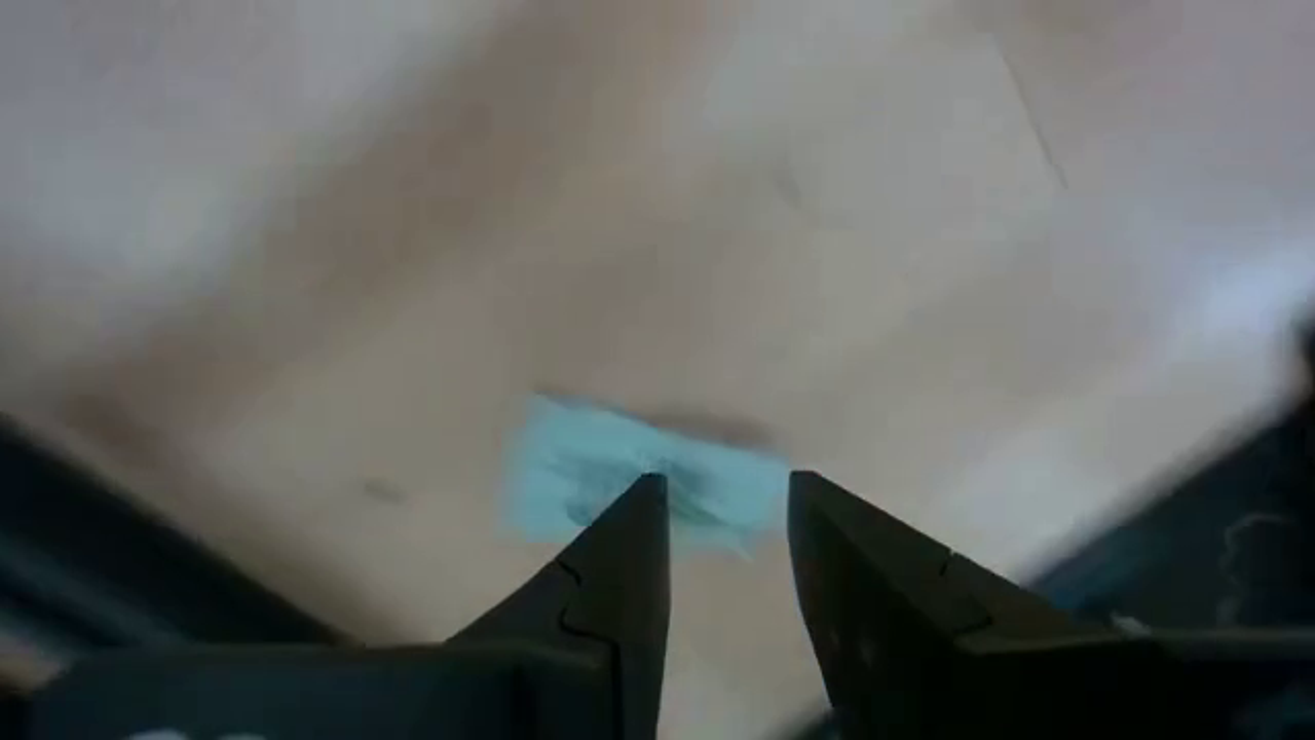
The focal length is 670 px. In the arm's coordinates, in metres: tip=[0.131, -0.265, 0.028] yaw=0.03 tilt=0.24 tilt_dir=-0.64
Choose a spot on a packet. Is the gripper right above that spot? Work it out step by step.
Packet: at (615, 469)
Going straight down, the gripper lands at: (672, 372)
Offset right in the image ≈ -0.014 m
Offset up in the image ≈ -0.023 m
Image right, in the arm's axes = (cos(yaw), sin(yaw)) = (cos(0.03), sin(0.03)) = (1.000, 0.030)
Image up, in the arm's axes = (-sin(yaw), cos(yaw)) = (-0.030, 1.000)
Move = offset right × image right + offset up × image up = -0.014 × (1.000, 0.030) + (-0.023) × (-0.030, 1.000) = (-0.013, -0.023) m
New position = tip + move = (0.131, -0.265) + (-0.013, -0.023) = (0.118, -0.288) m
Distance to move = √((-0.013)² + (-0.023)²) = 0.026 m
Lined up (within 0.02 m)? 0.026 ≥ 0.02, so no
